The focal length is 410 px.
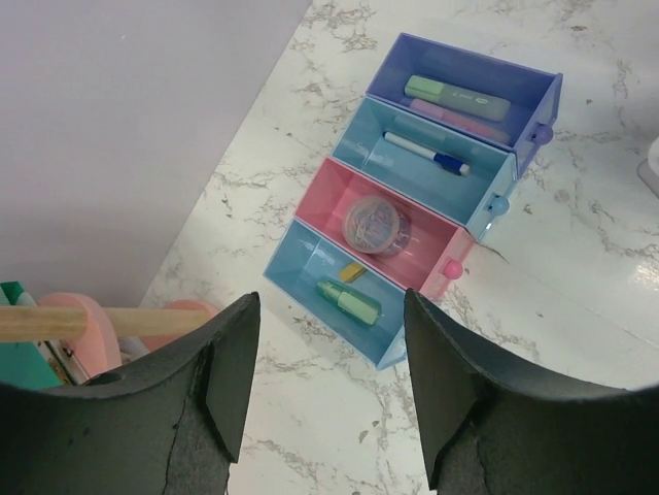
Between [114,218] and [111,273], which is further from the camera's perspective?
[111,273]

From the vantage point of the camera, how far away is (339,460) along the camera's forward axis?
447mm

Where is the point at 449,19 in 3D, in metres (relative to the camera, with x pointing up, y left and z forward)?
(0.269, -0.134, 0.469)

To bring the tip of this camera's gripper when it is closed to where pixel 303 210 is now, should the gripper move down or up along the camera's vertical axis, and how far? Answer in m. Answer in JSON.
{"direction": "up", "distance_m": 0.060}

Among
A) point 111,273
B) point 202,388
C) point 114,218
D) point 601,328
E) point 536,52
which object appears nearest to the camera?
point 202,388

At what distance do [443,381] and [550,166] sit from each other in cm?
37.3

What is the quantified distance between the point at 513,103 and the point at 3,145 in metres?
0.52

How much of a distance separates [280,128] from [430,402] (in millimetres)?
507

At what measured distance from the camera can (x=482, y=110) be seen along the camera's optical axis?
42.4 cm

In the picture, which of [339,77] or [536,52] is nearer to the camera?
[536,52]

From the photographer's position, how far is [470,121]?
42.6 centimetres

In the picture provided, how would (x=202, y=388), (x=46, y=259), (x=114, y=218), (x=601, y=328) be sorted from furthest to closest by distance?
(x=114, y=218) → (x=46, y=259) → (x=601, y=328) → (x=202, y=388)

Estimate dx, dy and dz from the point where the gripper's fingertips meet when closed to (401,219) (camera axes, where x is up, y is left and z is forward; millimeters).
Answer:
(50, -70, 272)

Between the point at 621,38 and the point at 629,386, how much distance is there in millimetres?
324

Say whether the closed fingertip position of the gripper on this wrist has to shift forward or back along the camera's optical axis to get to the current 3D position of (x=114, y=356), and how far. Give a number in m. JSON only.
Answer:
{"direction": "forward", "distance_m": 0.216}

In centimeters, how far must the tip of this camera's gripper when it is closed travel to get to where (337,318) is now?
29.2

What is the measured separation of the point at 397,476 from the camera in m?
0.42

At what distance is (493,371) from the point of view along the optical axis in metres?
0.08

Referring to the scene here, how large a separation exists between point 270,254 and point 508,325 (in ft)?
0.98

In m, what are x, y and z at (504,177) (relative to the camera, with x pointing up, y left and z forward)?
(0.063, -0.150, 0.357)

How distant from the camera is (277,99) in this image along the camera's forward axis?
0.57m

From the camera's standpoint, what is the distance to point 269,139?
563 mm

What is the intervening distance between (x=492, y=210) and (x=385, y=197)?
4.87 inches

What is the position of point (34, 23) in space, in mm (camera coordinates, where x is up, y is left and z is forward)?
(203, 271, 361)

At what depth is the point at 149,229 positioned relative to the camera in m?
0.57

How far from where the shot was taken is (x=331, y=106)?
52.6 cm
